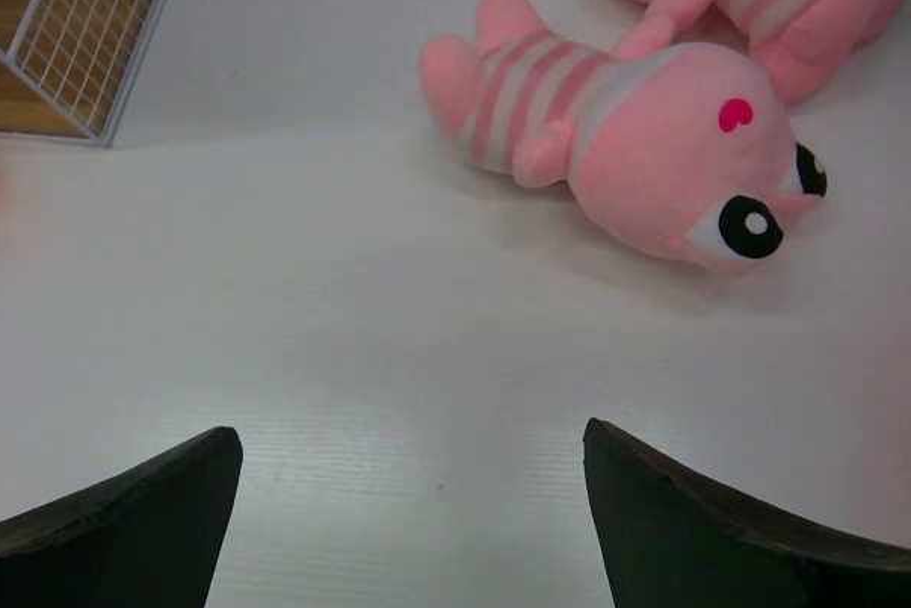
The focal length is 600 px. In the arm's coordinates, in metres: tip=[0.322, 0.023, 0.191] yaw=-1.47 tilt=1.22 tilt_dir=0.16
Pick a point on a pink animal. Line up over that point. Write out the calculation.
Pink animal: at (674, 145)
Where the gripper would land: (479, 508)
Error right in the picture ~ 0.096 m
Error up in the picture ~ 0.134 m
Picture right, in the arm's axes = (cos(yaw), sin(yaw)) = (cos(-1.47), sin(-1.47)) = (0.101, -0.995)
Picture up, in the arm's axes = (-sin(yaw), cos(yaw)) = (0.995, 0.101)
Move = error right * picture right + error up * picture up = 0.096 * (0.101, -0.995) + 0.134 * (0.995, 0.101) = (0.143, -0.082) m
Target = tip + move = (0.322, 0.023) + (0.143, -0.082) = (0.465, -0.059) m
Distance to move = sqrt(0.143**2 + (-0.082)**2) = 0.165 m
Lined up before moving (within 0.02 m)? 0.165 >= 0.02, so no
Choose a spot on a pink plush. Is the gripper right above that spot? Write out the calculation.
Pink plush: at (801, 35)
Where the gripper would land: (479, 508)
Error right in the picture ~ 0.172 m
Error up in the picture ~ 0.211 m
Picture right, in the arm's axes = (cos(yaw), sin(yaw)) = (cos(-1.47), sin(-1.47)) = (0.101, -0.995)
Picture up, in the arm's axes = (-sin(yaw), cos(yaw)) = (0.995, 0.101)
Move = error right * picture right + error up * picture up = 0.172 * (0.101, -0.995) + 0.211 * (0.995, 0.101) = (0.227, -0.150) m
Target = tip + move = (0.322, 0.023) + (0.227, -0.150) = (0.549, -0.127) m
Distance to move = sqrt(0.227**2 + (-0.150)**2) = 0.272 m
Lined up (within 0.02 m)? 0.272 >= 0.02, so no
